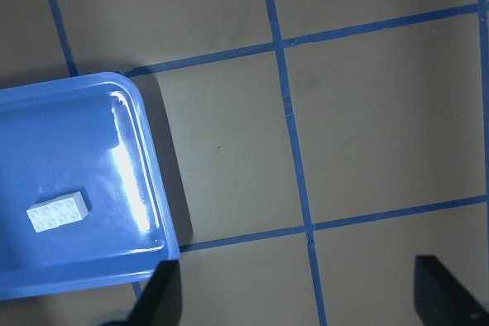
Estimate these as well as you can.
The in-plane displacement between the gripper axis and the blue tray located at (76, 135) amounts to 0.248 m left and 0.013 m up.
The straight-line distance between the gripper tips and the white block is 0.412 m.
